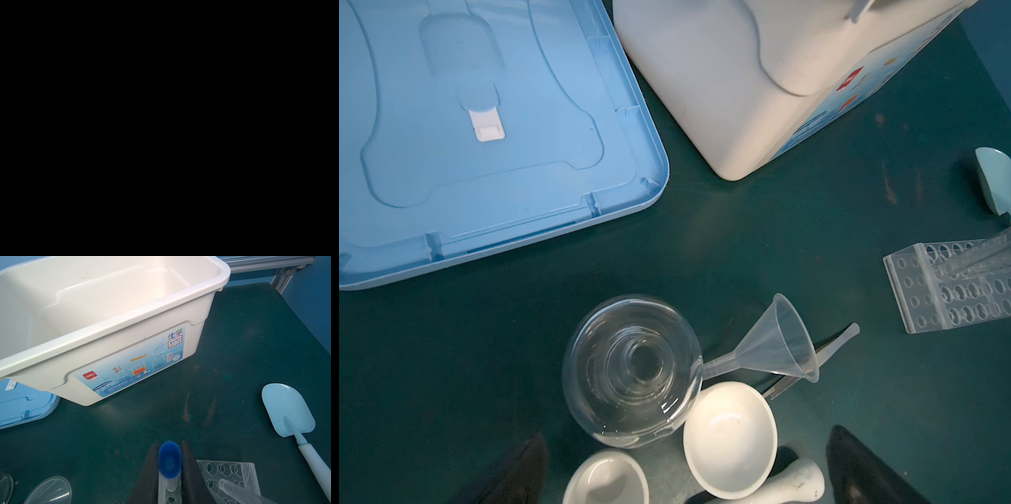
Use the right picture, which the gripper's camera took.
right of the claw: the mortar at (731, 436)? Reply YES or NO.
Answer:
YES.
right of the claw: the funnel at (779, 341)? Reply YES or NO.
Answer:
YES.
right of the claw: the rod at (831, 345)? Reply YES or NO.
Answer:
YES.
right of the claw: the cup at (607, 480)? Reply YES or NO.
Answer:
NO.
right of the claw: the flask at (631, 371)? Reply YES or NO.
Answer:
NO.
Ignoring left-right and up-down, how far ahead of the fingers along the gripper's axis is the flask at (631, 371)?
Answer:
48mm.
